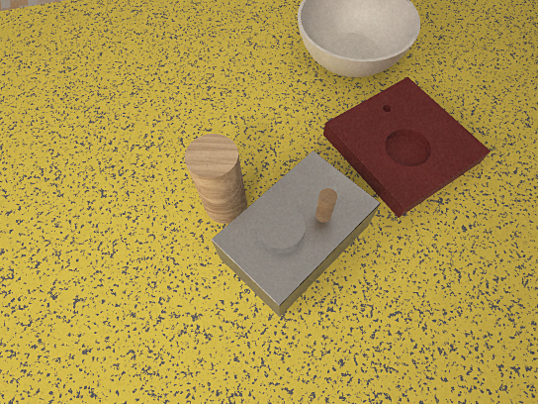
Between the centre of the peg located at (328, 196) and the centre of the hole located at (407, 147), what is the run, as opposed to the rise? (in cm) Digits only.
11
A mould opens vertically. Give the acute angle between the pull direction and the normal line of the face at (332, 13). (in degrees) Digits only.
54
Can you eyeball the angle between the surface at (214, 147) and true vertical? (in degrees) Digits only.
90
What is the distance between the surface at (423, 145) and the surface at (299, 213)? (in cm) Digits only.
15
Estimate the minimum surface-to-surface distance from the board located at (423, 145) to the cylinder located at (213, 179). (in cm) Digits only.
10
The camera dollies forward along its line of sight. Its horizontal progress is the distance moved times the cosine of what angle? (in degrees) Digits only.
61
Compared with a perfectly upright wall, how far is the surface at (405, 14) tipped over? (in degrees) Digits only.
16
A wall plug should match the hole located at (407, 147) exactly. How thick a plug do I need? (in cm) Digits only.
4
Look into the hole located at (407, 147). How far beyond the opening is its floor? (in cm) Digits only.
1
